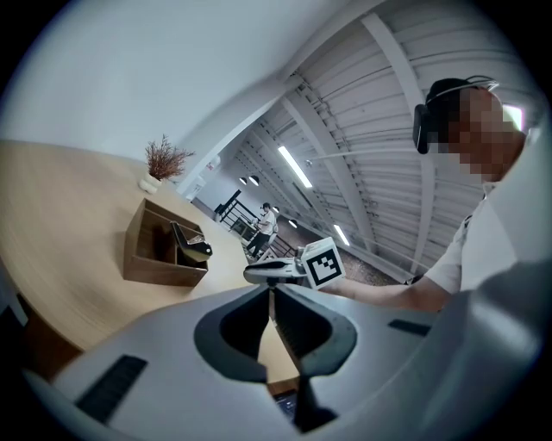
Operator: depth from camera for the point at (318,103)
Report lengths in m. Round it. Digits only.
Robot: 1.4
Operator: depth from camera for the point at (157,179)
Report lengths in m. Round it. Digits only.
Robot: 0.4
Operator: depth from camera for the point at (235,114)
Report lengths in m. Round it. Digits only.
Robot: 1.0
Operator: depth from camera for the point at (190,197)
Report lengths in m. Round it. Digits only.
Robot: 1.6
